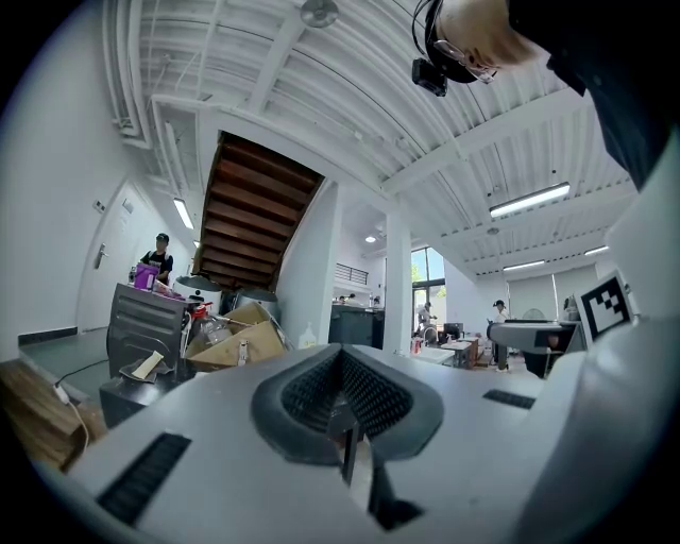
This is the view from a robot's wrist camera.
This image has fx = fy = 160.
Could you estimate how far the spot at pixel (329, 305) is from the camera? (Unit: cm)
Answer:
137.1 cm.
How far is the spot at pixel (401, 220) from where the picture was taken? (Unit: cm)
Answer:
196.2 cm.
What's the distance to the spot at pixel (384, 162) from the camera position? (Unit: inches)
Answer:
63.7 in.
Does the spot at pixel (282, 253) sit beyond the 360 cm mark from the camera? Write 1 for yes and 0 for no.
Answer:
0
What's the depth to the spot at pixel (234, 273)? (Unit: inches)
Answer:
94.9 in.
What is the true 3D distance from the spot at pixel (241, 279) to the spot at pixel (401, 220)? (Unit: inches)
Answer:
106.4 in.
